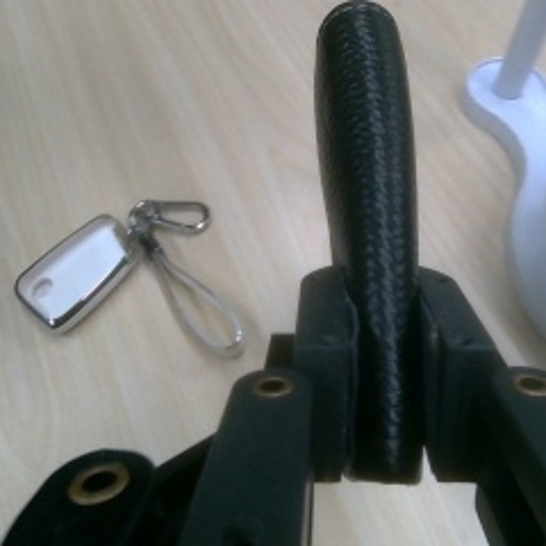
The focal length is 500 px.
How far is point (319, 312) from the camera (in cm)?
8.9
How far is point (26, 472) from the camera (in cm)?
23.9
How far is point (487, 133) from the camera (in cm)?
33.6
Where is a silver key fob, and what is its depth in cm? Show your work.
Pixel: (76, 274)
Edge pixels: (34, 313), (122, 225)
Size in the image = sqrt((122 - 34)^2 + (313 - 225)^2) = 124 px
Actual size ≈ 6.7 cm
Depth = focal length * actual size / size in the image = 500 * 6.7 / 124 = 27.0 cm
